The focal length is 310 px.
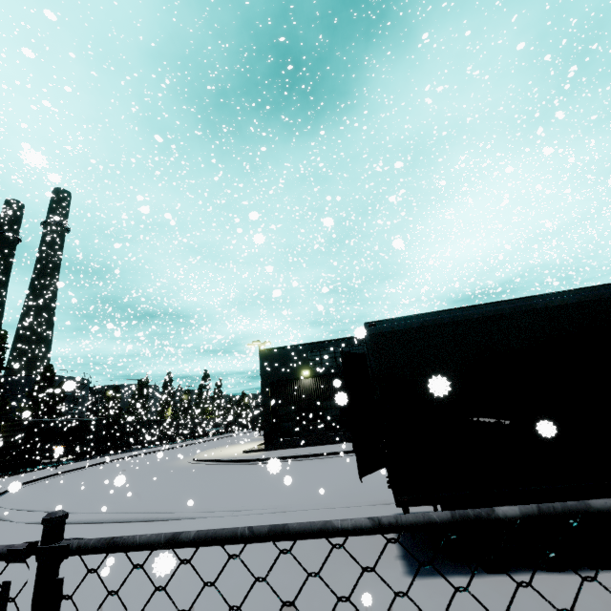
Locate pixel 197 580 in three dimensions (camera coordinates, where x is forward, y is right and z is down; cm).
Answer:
(479, -170, 432)

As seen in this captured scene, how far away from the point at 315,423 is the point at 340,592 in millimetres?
20252

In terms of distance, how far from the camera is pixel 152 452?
39.3 meters

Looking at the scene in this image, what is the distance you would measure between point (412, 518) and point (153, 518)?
1036cm

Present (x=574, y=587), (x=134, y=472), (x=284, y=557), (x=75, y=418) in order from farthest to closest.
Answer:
(x=75, y=418)
(x=134, y=472)
(x=284, y=557)
(x=574, y=587)

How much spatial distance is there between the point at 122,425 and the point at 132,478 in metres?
30.7

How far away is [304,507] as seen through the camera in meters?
7.92

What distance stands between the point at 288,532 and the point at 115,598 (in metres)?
5.98

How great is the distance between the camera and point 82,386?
5812 centimetres

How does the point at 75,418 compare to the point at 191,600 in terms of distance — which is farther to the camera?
the point at 75,418

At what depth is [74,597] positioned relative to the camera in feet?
15.5

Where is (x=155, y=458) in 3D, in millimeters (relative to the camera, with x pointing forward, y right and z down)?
(31562, -15535, 15831)

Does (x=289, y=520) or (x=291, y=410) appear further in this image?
(x=291, y=410)

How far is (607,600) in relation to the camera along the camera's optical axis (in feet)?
10.9

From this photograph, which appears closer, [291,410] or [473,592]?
[473,592]

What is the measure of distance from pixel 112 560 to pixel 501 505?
5.32 metres

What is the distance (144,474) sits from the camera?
20.8 meters

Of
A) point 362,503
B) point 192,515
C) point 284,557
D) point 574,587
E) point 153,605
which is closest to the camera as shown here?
point 574,587

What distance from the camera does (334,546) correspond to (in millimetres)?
796

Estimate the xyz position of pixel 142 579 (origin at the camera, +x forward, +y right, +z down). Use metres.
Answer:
(5.06, -2.70, 4.53)

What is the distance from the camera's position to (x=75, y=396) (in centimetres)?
5606

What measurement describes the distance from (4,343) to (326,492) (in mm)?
49827

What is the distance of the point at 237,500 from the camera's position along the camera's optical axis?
10625 mm
